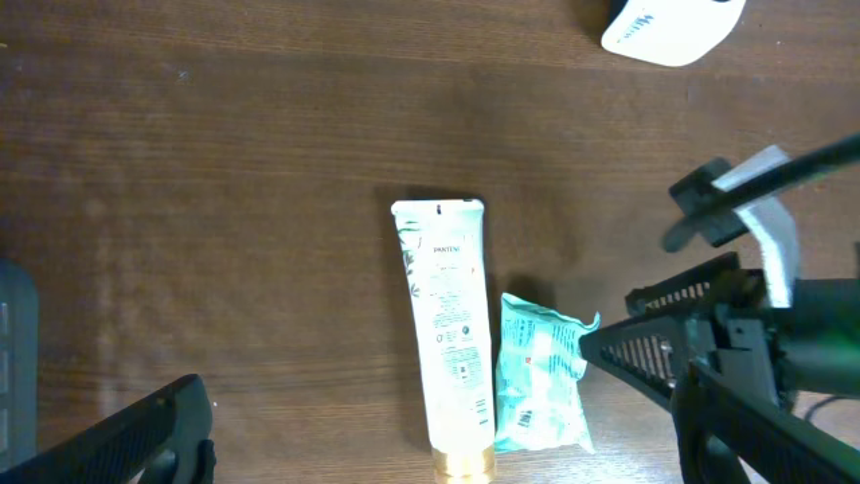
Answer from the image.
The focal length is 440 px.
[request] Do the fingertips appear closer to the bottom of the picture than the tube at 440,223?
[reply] Yes
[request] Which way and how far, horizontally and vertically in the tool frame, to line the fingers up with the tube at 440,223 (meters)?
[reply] Right by 0.007m; down by 0.065m
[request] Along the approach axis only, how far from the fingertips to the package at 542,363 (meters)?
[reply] Approx. 0.186m
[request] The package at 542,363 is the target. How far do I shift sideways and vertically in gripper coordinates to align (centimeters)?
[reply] Right by 8.4cm; down by 15.6cm
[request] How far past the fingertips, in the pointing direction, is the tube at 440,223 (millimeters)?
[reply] Approx. 241mm
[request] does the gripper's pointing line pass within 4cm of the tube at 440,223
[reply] No
